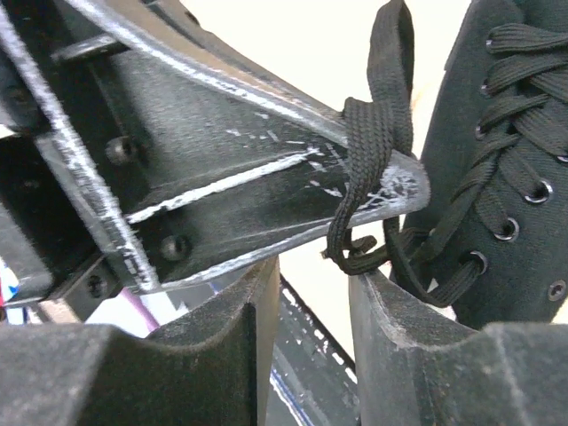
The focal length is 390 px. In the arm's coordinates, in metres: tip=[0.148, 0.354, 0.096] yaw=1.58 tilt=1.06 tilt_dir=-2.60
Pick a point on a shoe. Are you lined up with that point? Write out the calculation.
Shoe: at (559, 115)
Where the gripper would land, going straight down: (312, 258)
Gap right in the picture ≈ 0.074 m
Gap up in the picture ≈ 0.050 m
Picture right, in the arm's axes = (cos(yaw), sin(yaw)) = (cos(1.58), sin(1.58)) = (-0.009, 1.000)
Picture up, in the arm's axes = (-sin(yaw), cos(yaw)) = (-1.000, -0.009)
Move = gap right × picture right + gap up × picture up = 0.074 × (-0.009, 1.000) + 0.050 × (-1.000, -0.009) = (-0.051, 0.074) m
Goal = tip + move = (0.148, 0.354) + (-0.051, 0.074) = (0.097, 0.428) m
Length of the move = √((-0.051)² + 0.074²) = 0.090 m
Lined up (within 0.02 m)? 0.090 ≥ 0.02, so no
